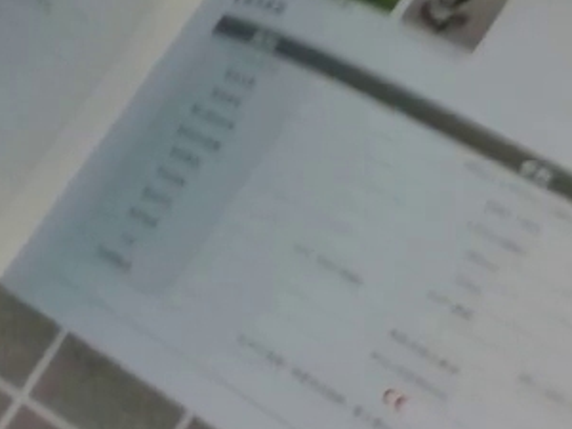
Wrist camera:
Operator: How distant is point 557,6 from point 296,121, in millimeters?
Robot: Looks like 87 mm.
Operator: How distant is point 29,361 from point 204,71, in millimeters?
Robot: Looks like 108 mm.
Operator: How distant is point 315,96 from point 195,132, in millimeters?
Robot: Looks like 39 mm.
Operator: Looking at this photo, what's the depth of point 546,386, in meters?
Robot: It's 0.321 m away.
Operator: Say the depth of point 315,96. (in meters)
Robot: About 0.362 m.
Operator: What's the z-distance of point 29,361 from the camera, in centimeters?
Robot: The depth is 35.4 cm.
